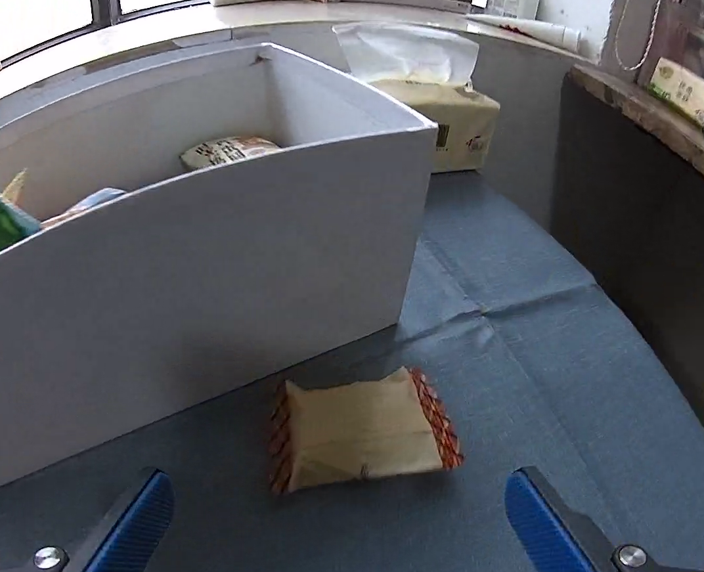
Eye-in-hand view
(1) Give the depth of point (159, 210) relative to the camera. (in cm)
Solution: 11.2 cm.
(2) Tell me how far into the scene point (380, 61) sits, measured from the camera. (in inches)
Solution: 12.3 in.
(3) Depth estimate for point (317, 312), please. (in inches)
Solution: 7.3 in.
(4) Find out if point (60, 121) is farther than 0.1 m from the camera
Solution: Yes.
